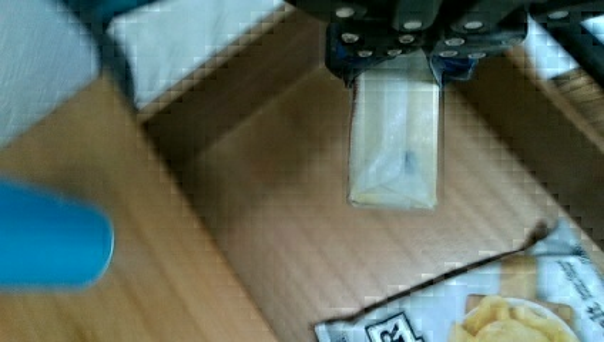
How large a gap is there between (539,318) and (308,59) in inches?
9.05

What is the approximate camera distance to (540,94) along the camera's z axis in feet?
0.837

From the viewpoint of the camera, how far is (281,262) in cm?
31.7

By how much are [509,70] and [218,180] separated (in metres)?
0.213

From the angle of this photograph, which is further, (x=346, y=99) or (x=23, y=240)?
(x=346, y=99)

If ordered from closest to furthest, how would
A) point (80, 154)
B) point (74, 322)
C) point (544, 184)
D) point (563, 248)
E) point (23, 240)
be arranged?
point (23, 240)
point (74, 322)
point (80, 154)
point (563, 248)
point (544, 184)

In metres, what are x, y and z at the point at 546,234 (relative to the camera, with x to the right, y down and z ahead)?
(0.162, 0.046, 0.301)

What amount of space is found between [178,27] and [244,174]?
0.157 metres

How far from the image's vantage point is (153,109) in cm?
25.8

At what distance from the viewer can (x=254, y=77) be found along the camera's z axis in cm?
29.9

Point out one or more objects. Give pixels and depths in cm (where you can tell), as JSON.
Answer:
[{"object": "drawer", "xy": [299, 235], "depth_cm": 32.0}, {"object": "butter", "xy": [393, 146]}, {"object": "chip bag", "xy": [492, 314], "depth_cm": 26.4}]

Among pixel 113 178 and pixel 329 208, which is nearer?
pixel 113 178

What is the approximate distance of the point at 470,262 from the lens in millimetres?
301

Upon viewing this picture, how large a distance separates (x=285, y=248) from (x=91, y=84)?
0.542 feet

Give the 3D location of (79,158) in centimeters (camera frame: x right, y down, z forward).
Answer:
(-12.8, -0.4, 24.7)

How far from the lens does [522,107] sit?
27.7cm

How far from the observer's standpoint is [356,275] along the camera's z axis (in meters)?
0.309

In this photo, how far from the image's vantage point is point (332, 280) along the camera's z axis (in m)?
0.310
